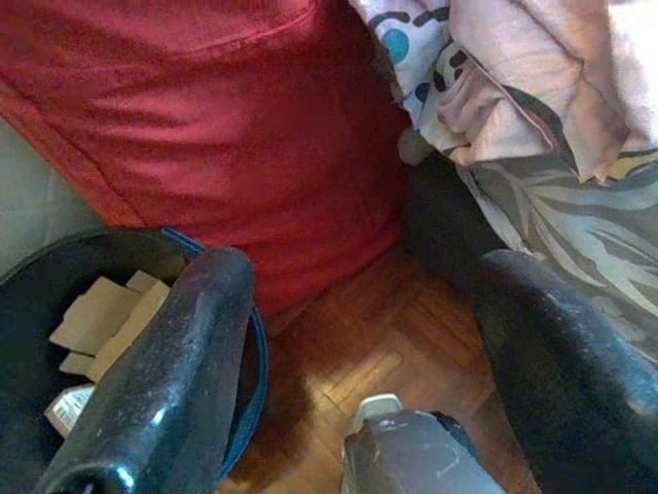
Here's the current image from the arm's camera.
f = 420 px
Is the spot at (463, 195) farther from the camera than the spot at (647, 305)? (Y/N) Y
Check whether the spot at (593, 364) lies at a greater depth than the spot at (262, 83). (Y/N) N
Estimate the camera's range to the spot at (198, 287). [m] 0.075m
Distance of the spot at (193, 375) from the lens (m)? 0.061m
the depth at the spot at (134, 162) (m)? 0.345m
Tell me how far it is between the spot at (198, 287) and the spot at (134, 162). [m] 0.315m
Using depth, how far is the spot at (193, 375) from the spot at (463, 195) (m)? 0.455m
